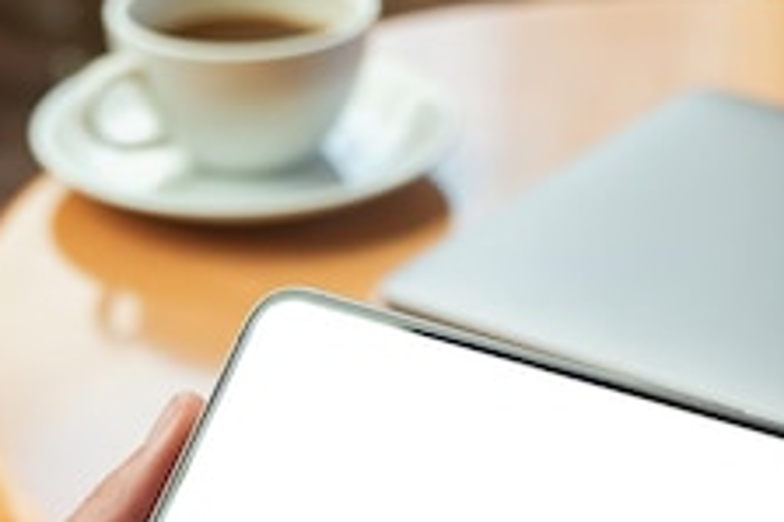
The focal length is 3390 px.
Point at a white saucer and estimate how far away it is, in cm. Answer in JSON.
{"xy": [218, 197], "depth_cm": 121.5}
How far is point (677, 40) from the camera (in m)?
1.382
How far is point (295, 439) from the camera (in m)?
0.956
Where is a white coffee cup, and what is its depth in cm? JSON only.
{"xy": [243, 50], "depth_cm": 119.5}
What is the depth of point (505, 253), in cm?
114.6
